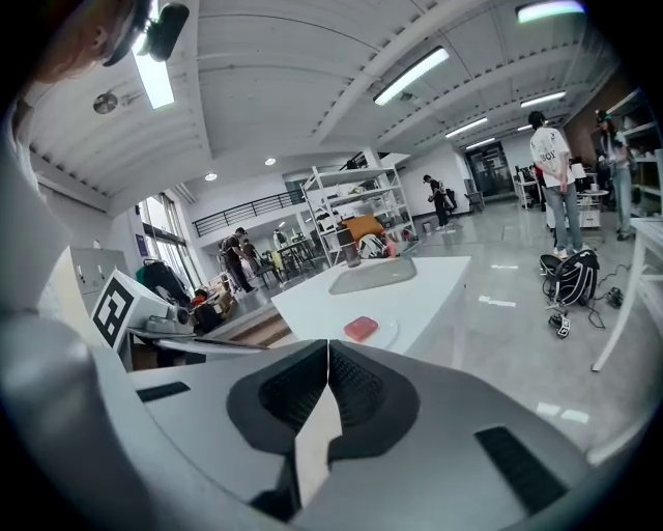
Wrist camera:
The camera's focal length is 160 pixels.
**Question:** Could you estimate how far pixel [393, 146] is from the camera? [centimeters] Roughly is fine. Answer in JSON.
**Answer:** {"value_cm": 371}

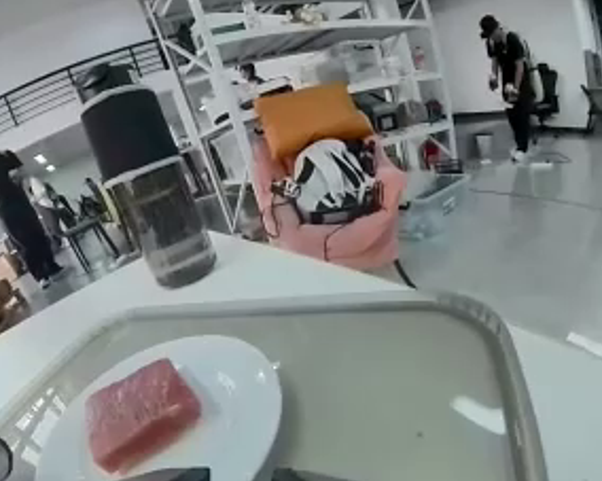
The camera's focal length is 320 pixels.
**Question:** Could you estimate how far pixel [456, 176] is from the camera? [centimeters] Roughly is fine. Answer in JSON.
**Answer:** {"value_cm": 246}

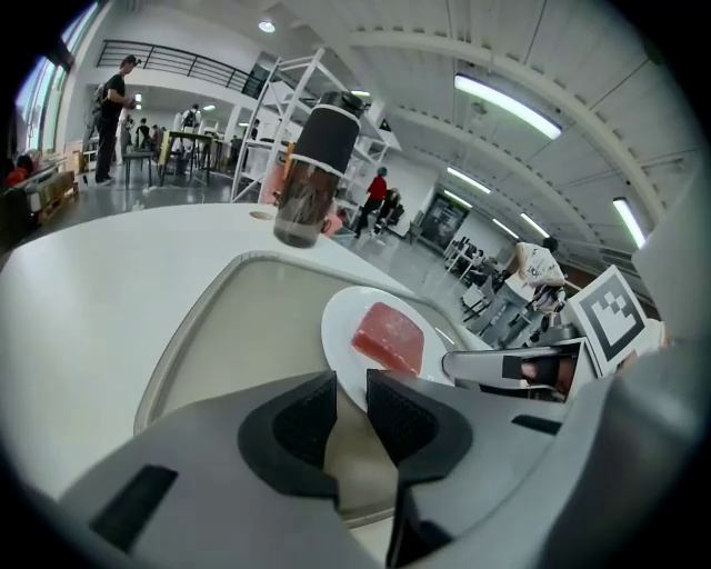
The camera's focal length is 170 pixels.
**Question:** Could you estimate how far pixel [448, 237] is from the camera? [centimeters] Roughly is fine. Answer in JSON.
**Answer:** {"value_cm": 480}

